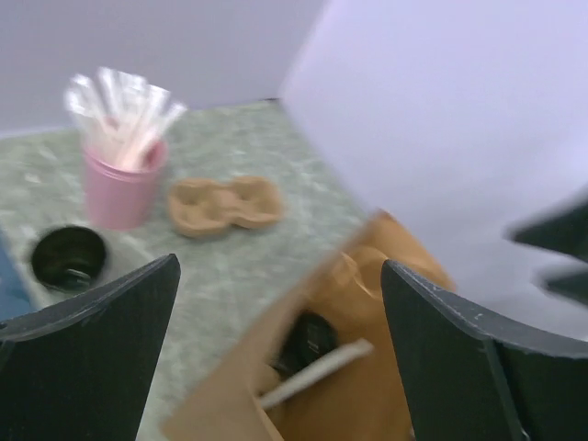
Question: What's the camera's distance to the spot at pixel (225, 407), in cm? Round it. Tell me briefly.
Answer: From the viewpoint of this photo, the spot at pixel (225, 407) is 30 cm away.

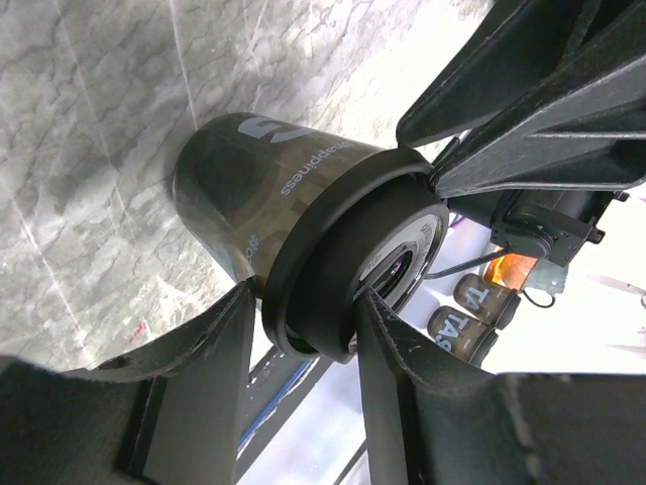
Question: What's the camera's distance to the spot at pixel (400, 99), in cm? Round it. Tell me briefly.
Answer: From the viewpoint of this photo, the spot at pixel (400, 99) is 30 cm away.

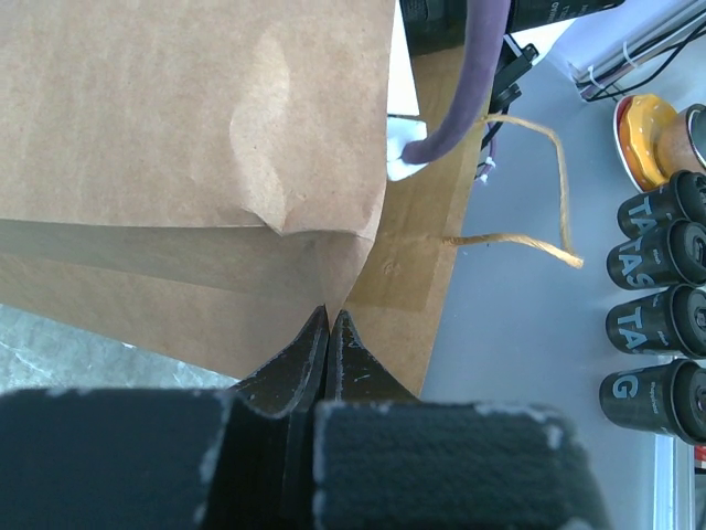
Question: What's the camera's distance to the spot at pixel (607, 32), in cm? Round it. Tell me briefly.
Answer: From the viewpoint of this photo, the spot at pixel (607, 32) is 63 cm away.

